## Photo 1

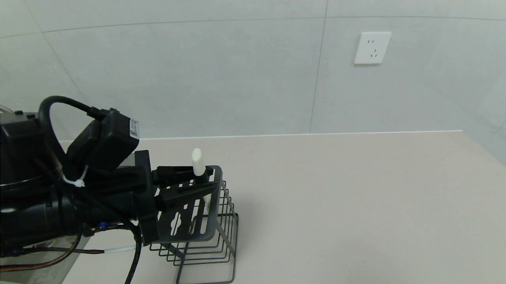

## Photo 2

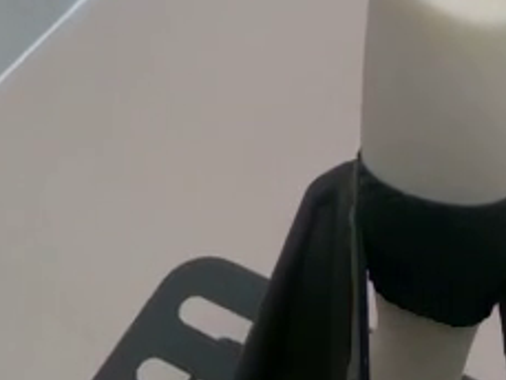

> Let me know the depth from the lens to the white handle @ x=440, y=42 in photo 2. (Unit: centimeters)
7.5
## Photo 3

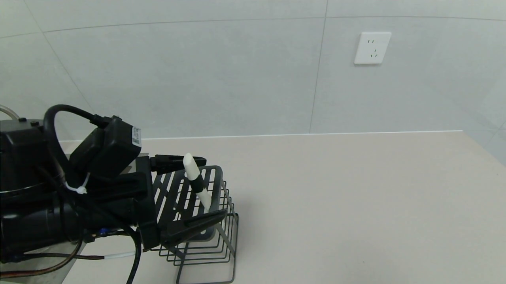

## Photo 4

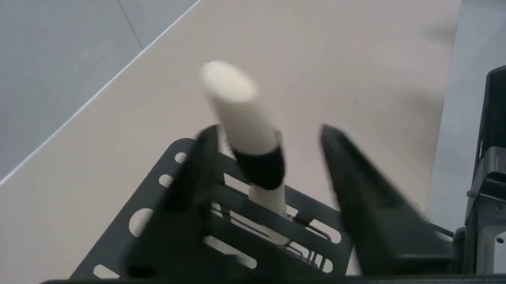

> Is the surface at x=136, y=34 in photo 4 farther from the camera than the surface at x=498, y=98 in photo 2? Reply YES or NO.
YES
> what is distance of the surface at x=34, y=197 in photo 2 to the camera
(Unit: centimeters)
53.0
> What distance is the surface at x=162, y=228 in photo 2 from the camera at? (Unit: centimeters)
48.9
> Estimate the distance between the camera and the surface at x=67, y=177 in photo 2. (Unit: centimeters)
53.5
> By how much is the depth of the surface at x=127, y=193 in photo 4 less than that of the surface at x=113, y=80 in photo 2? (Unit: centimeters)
18.9
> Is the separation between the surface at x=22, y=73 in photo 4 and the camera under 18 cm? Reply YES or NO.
NO
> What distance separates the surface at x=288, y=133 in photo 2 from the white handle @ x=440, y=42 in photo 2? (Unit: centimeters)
44.7
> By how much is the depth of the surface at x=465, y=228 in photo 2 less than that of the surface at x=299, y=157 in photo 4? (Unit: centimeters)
33.6
